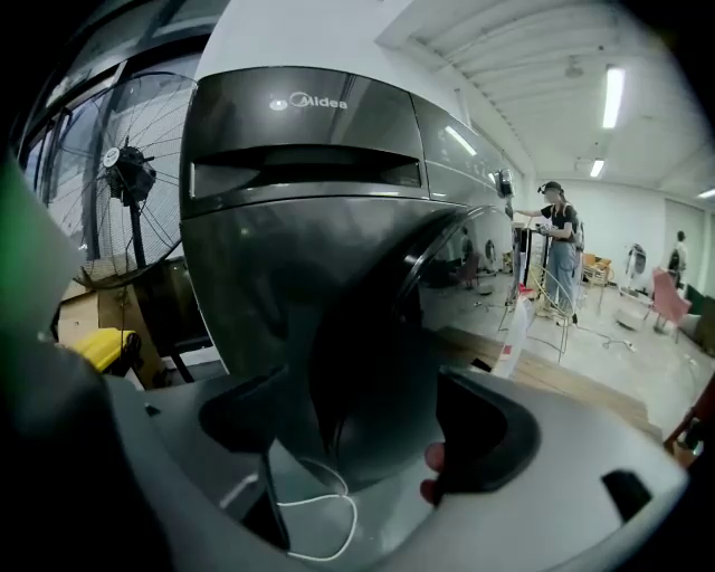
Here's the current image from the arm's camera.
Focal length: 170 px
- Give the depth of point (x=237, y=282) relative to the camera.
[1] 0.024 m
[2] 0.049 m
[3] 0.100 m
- 3
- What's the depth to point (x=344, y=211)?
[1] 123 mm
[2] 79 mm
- 1
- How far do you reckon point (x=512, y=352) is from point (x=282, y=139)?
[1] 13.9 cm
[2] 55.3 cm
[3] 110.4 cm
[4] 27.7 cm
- 3
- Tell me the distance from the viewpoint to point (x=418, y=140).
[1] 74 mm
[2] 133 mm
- 2
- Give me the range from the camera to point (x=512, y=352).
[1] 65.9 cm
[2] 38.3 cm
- 1
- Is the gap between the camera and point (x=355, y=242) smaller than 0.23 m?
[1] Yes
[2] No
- 1
